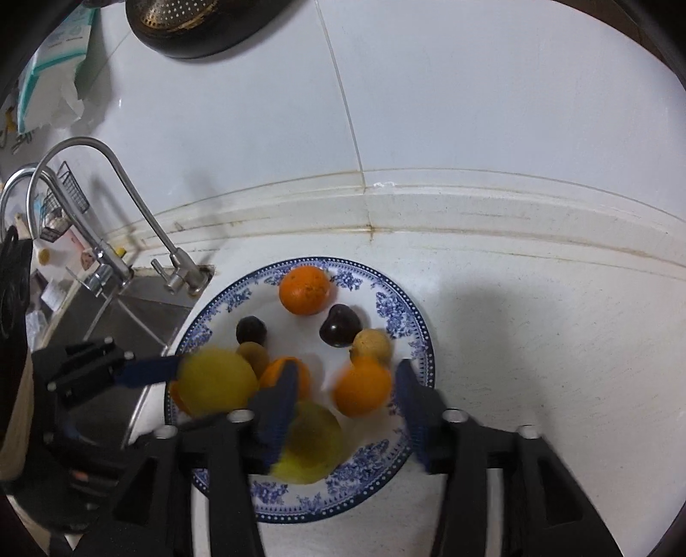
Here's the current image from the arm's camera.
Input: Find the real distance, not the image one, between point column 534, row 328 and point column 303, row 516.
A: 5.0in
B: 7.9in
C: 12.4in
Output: B
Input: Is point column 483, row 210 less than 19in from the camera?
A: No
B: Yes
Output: B
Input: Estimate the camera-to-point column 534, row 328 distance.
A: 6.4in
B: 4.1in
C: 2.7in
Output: A
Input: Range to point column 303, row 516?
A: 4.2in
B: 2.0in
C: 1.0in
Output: A
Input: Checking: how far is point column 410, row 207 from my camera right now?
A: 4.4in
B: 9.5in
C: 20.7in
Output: B
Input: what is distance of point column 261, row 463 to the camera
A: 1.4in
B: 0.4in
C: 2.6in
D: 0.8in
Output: C
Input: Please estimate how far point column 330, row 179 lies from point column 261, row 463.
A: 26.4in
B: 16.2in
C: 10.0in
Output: C
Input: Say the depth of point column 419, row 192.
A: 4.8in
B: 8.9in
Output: B
